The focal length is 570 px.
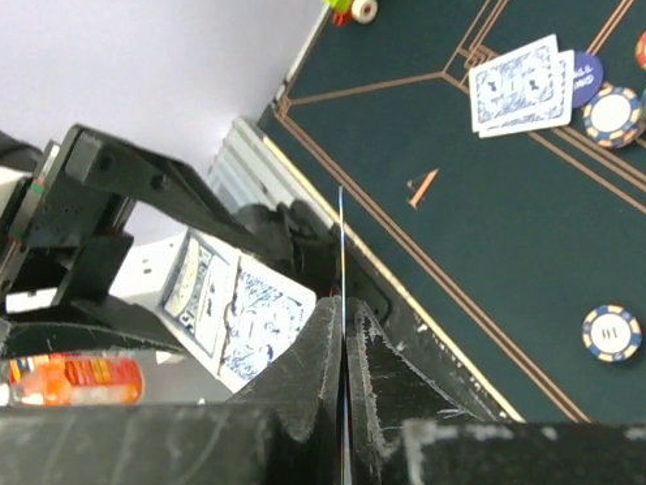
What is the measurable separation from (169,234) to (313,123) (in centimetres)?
30.5

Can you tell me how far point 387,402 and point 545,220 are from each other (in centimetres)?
42.7

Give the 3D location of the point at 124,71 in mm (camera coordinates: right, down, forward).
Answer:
(-238, -206, 688)

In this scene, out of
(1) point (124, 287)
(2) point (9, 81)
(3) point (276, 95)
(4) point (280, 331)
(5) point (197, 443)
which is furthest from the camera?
(3) point (276, 95)

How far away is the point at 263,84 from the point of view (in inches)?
30.91

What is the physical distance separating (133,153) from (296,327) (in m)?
0.13

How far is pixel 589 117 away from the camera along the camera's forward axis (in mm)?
425

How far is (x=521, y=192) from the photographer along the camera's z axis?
0.48 m

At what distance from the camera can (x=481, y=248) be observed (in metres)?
0.51

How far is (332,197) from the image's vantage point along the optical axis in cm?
65.5

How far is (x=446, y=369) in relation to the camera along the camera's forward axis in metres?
0.52

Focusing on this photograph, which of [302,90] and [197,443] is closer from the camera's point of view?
[197,443]

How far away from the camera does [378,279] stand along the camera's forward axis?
0.59 meters

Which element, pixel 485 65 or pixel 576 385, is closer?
pixel 576 385

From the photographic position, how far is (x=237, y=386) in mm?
273

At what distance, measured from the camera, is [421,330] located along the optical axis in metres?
0.54

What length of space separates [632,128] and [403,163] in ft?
0.76

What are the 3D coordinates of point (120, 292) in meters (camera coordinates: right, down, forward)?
(-0.181, 0.045, 0.516)

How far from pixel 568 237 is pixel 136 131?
0.56m

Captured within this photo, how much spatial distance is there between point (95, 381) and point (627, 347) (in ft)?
2.34

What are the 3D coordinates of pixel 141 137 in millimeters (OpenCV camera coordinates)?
(-240, -139, 760)

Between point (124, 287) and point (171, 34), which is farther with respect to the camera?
point (171, 34)

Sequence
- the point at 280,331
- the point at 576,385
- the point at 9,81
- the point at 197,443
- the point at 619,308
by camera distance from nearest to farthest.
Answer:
the point at 197,443 < the point at 280,331 < the point at 619,308 < the point at 576,385 < the point at 9,81
